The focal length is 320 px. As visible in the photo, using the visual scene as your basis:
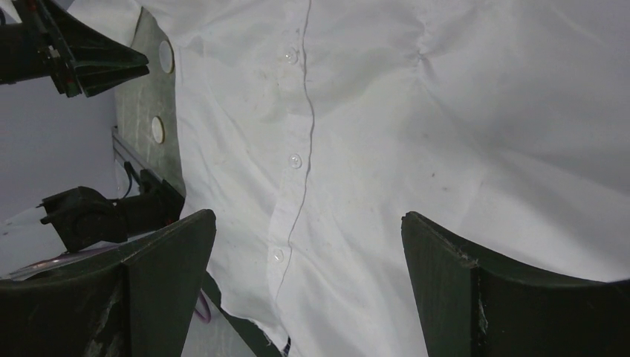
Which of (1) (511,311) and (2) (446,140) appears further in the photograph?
(2) (446,140)

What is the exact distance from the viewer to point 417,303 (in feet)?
0.41

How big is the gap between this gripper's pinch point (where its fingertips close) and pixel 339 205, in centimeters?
9.4

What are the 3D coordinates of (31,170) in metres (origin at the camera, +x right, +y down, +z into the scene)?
(-0.563, -0.012, 0.620)

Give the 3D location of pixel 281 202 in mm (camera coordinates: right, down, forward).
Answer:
(-35, 23, 289)

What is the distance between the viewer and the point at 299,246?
27.4cm

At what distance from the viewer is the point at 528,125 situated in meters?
0.14

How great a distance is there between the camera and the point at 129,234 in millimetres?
475

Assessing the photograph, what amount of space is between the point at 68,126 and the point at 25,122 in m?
0.06

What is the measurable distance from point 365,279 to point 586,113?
160mm

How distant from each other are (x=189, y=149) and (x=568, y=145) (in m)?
0.38

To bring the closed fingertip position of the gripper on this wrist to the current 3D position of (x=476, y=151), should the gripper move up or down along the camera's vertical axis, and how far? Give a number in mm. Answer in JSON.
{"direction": "up", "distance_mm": 32}

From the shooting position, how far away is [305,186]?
0.880 feet

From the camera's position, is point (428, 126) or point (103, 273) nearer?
point (103, 273)

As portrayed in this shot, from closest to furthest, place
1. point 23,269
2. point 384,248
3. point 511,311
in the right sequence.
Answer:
point 511,311 → point 384,248 → point 23,269

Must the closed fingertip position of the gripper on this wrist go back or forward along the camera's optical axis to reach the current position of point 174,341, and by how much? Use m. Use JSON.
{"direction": "back", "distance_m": 0.041}

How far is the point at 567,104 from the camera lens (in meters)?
0.13

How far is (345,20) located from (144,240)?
0.17 m

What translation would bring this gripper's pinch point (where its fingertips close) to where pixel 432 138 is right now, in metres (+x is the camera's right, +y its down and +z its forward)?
(0.068, -0.040, 0.029)

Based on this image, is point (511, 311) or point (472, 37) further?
point (472, 37)

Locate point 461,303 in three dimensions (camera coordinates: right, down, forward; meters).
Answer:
(0.038, 0.034, 0.087)

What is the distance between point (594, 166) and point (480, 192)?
49mm

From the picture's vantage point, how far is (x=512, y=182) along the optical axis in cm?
15.4

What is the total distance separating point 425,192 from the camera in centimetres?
18.9

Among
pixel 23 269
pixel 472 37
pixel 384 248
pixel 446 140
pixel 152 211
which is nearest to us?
pixel 472 37

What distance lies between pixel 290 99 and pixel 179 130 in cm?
21.9

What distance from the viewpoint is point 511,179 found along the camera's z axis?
155 mm
